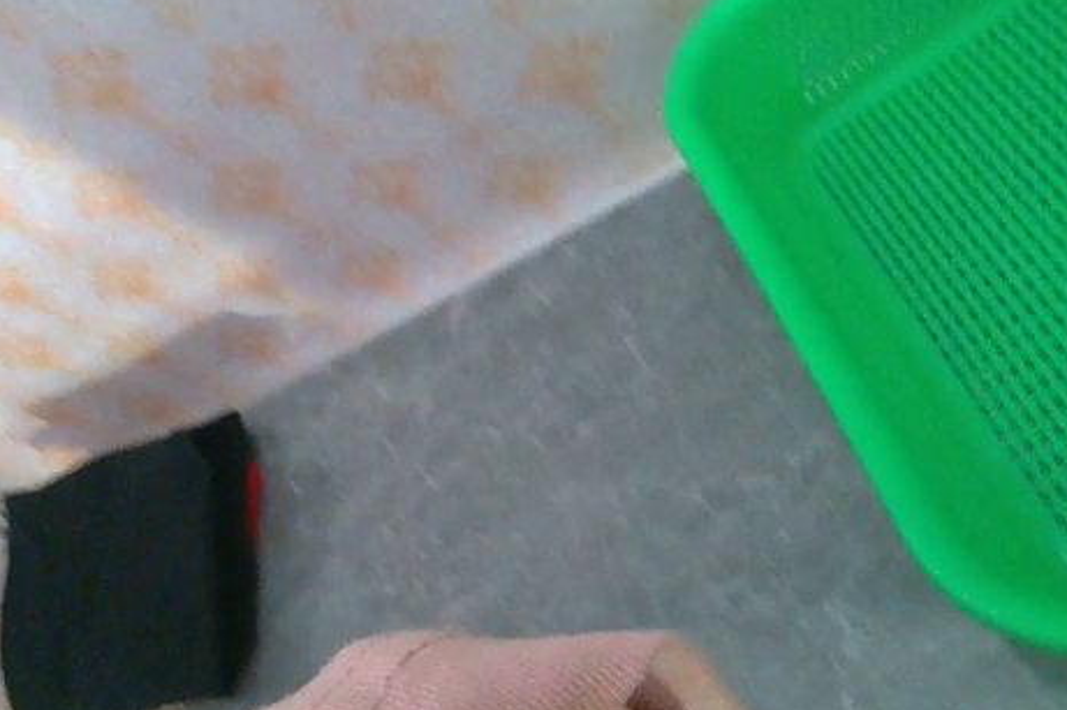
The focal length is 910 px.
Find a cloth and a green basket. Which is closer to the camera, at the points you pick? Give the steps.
Cloth: at (130, 581), depth ~ 71.4 cm
Green basket: at (906, 112), depth ~ 49.6 cm
Comparison: 49.6 < 71.4
Closer: green basket
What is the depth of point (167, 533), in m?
0.702
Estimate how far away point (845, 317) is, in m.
0.417
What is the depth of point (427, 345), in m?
0.687
